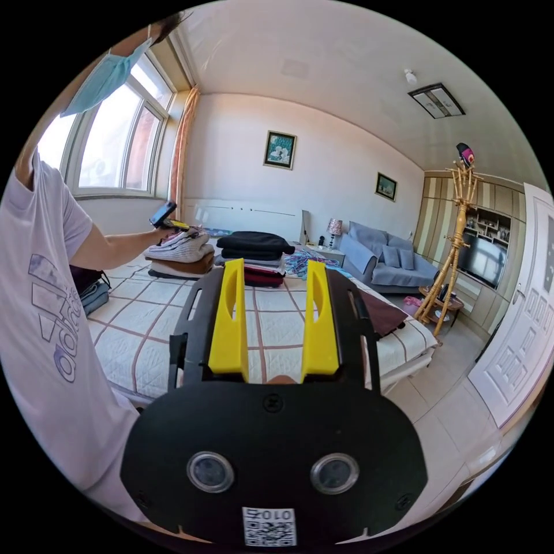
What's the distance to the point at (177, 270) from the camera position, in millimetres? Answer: 806 millimetres
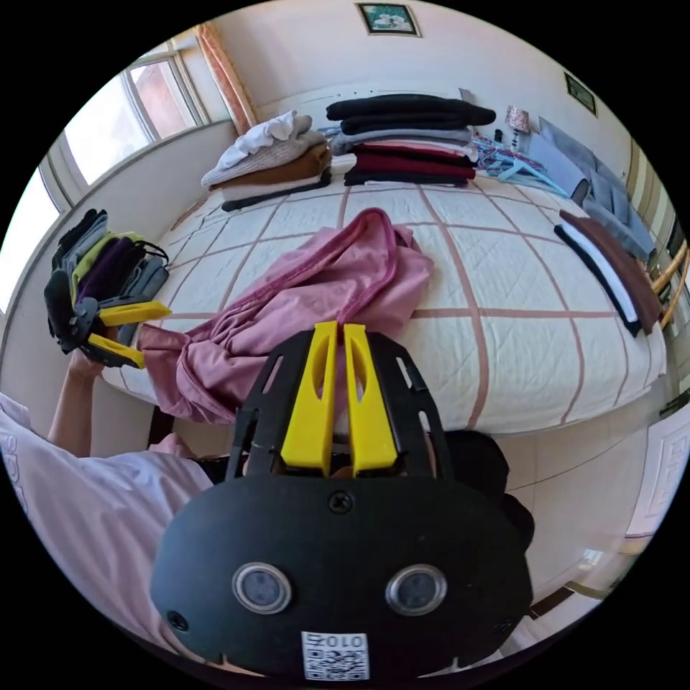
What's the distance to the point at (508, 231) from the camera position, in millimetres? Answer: 291 millimetres
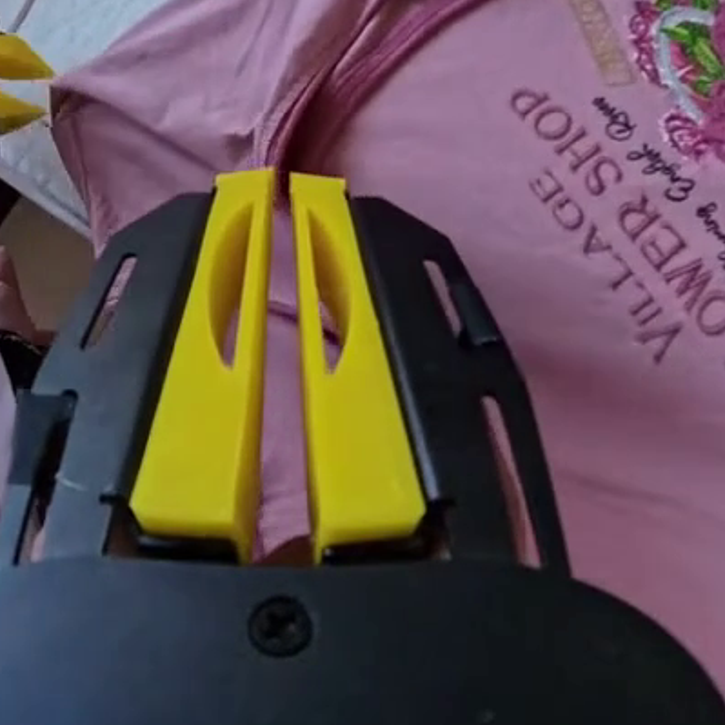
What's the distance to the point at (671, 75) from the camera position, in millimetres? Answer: 172 millimetres
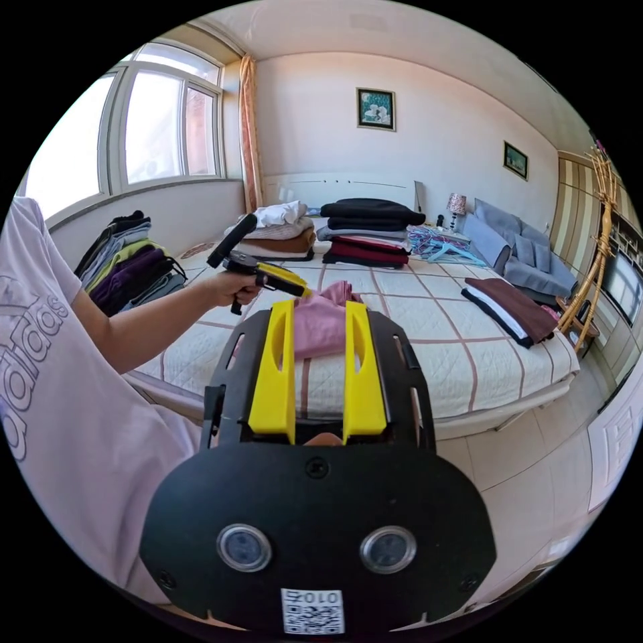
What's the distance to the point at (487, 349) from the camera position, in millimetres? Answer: 393 millimetres
